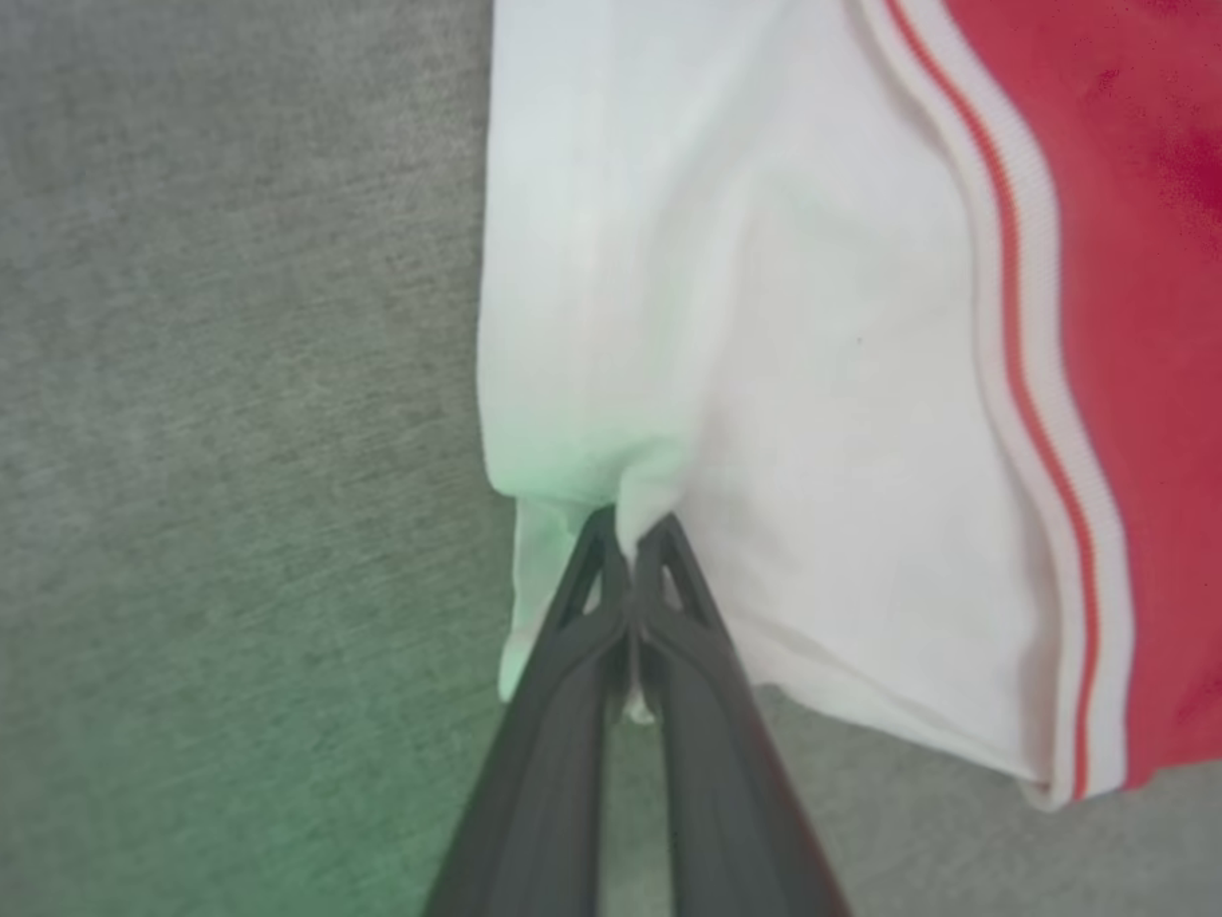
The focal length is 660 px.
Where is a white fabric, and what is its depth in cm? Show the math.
Location: (729, 349)
Edges: (479, 365), (976, 365)
Apparent span = 976 - 479 = 497 px
Physical span ≈ 8.6 cm
Distance from the camera = focal length · physical span / apparent span = 660 · 8.6 / 497 = 11.4 cm
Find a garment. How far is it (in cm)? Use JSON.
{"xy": [1199, 291], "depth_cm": 12.1}
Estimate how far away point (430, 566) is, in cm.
10.1
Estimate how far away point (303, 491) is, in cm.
9.8
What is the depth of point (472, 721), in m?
0.101
